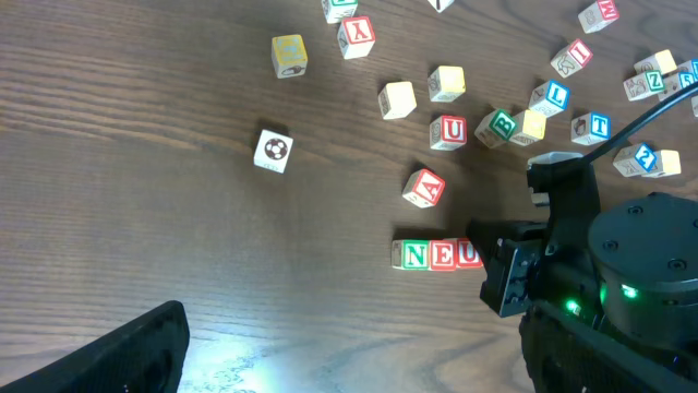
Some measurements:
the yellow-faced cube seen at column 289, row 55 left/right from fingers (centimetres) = left 6.3
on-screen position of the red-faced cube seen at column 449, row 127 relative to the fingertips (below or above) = above
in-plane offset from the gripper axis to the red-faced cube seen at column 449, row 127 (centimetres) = right 10.8 and down 3.0
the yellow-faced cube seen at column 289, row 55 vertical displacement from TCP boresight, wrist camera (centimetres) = up 4.4
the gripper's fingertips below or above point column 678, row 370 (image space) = above
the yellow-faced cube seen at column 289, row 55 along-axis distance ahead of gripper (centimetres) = 31.1
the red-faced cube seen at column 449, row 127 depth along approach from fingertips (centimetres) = 31.3
